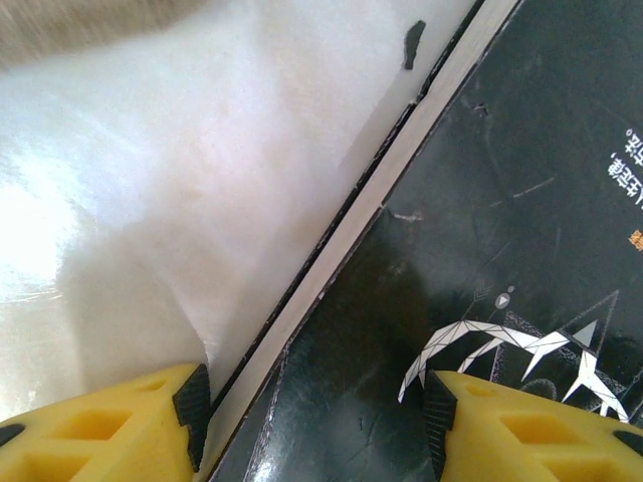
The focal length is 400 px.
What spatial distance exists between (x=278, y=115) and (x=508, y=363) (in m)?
0.079

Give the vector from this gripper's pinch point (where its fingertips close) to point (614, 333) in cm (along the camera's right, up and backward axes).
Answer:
(7.9, 1.0, -1.0)

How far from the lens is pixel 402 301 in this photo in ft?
0.275

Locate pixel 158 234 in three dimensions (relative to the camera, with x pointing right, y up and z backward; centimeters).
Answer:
(-3.1, 0.2, -7.9)

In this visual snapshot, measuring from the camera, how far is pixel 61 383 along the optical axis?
8.2 centimetres

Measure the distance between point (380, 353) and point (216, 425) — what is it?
39mm

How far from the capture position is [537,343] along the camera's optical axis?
0.317 feet

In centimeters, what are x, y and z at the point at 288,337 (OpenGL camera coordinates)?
(-0.5, -1.9, -7.9)

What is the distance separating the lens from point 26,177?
7.0 cm

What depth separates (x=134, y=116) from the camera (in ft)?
0.236

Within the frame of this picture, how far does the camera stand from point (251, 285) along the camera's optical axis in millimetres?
88

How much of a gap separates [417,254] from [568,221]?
3.8 cm

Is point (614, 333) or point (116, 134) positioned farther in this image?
point (614, 333)

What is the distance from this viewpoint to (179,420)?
0.075 metres

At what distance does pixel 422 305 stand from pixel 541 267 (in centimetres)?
3.1

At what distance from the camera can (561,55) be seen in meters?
0.079

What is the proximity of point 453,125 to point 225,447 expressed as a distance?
0.260 feet

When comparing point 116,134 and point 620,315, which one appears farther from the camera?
point 620,315

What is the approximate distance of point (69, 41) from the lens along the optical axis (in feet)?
0.216

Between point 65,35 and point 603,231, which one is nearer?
point 65,35

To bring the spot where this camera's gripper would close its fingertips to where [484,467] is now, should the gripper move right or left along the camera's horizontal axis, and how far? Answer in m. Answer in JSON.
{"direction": "right", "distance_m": 0.027}

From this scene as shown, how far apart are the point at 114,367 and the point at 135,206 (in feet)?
0.118

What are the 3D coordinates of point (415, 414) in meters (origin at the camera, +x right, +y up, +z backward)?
(0.023, -0.040, -0.091)

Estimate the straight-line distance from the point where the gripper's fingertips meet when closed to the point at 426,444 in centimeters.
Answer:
3.0
